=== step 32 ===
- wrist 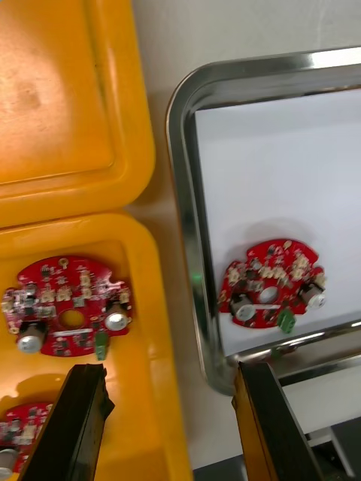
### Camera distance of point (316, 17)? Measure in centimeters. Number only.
21.5

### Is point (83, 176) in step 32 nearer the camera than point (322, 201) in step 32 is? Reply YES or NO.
YES

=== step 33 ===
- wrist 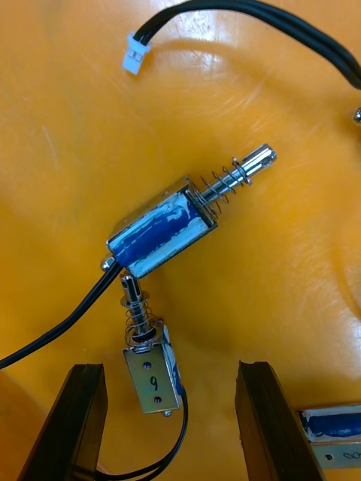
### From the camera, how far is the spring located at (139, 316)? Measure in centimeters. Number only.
9.6

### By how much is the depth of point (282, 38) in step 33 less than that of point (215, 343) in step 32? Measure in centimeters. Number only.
17.3

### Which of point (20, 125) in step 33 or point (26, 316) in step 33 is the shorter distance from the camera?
point (20, 125) in step 33

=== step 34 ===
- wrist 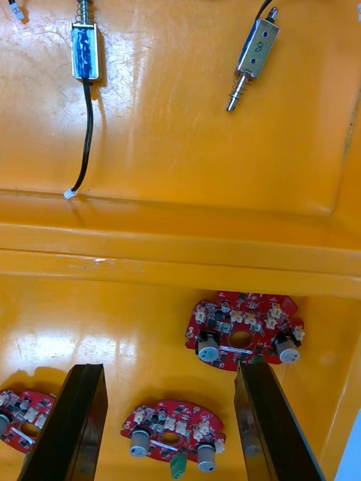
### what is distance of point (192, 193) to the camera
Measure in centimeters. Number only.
21.5

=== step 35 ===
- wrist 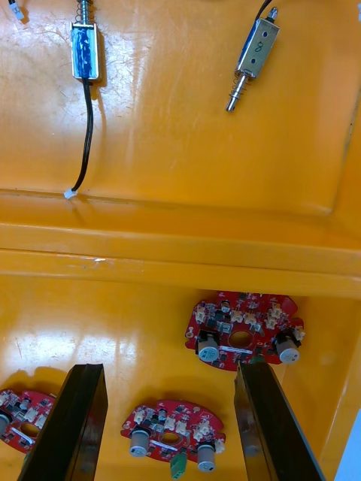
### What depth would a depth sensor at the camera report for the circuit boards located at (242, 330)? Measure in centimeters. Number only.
23.6

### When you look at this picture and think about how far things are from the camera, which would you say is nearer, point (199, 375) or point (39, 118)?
point (39, 118)

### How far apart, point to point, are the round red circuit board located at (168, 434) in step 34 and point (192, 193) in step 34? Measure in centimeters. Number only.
22.4

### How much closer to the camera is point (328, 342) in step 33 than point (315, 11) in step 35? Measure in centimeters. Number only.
7.6

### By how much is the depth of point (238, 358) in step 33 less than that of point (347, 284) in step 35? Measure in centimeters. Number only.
5.4

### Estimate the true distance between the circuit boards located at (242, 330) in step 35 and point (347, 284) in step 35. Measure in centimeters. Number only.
9.6

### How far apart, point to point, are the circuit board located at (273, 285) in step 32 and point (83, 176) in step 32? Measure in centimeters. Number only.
17.4

